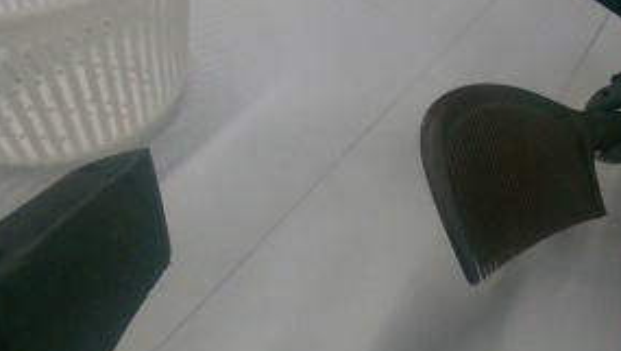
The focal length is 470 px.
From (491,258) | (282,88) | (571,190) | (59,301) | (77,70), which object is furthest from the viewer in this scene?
(282,88)

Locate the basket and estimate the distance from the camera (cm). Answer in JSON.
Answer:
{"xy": [44, 46], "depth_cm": 17.6}

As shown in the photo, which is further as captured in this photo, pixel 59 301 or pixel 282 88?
pixel 282 88

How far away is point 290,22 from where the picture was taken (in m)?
0.331

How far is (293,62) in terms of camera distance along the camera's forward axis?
313mm

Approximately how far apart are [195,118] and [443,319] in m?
0.172

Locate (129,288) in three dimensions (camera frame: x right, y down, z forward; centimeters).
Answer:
(-2.9, 1.8, 7.8)

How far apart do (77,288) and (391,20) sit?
1.090 feet

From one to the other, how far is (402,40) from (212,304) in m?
0.233

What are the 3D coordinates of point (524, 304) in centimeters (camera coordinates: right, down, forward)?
(12.1, 7.2, 25.0)

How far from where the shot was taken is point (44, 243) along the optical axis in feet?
0.207

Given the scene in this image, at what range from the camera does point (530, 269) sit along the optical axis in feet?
0.867

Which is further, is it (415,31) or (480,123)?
(415,31)

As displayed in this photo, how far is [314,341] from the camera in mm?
217

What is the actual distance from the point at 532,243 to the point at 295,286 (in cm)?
12.9

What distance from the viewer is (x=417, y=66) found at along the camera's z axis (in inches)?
13.29

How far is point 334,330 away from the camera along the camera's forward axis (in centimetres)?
22.2

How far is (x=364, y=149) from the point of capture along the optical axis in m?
0.286
